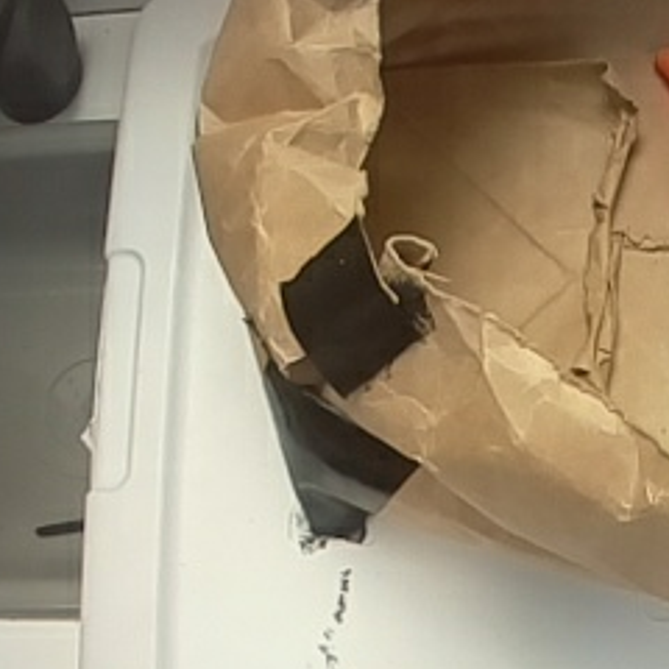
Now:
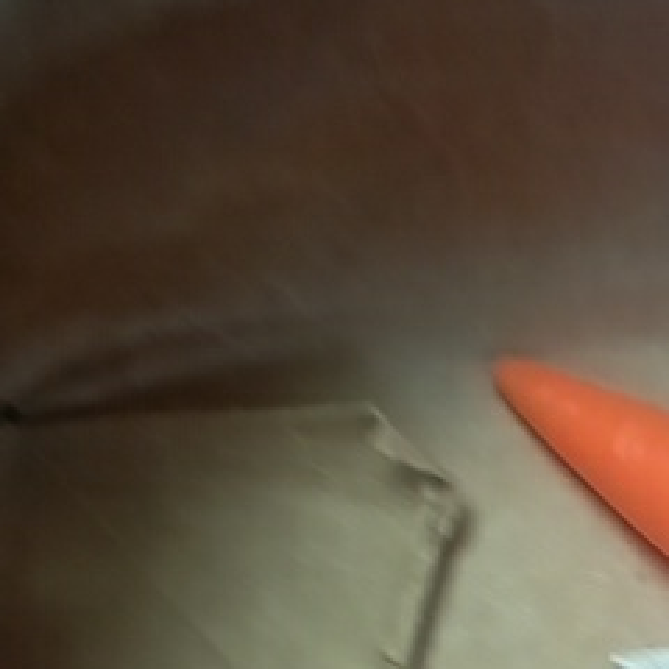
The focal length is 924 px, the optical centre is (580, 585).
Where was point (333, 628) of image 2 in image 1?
[564, 192]
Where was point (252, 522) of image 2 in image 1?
[516, 132]
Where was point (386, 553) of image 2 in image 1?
[595, 152]
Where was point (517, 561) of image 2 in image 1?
[667, 163]
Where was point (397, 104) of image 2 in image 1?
out of view
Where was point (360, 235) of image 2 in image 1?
out of view
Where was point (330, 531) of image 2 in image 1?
[563, 138]
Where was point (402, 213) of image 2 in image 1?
out of view
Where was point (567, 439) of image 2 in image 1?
out of view
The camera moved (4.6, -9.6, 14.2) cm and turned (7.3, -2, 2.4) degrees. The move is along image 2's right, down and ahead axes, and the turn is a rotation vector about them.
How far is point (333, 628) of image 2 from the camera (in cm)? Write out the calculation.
In image 1: (564, 192)
Lens distortion: small
Corrected for the turn = (564, 192) rotated by (-7.3, 2, -2.4) degrees = (583, 325)
Disparity in y = 325 − 628 = -303 px
Pixels from centre = 325 − 585 = -260 px
Depth = (focal length × move down − pixels from centre × move ahead) / disparity = (924 × (-9.6) − (-260) × 14.2) / (-303) = (-8870.4 − (-3692)) / (-303) = -5178.4 / (-303) = 17.1 cm
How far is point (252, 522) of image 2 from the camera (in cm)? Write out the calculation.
In image 1: (516, 132)
Lens distortion: too large to triangulate
Depth ≈ 17.2 cm
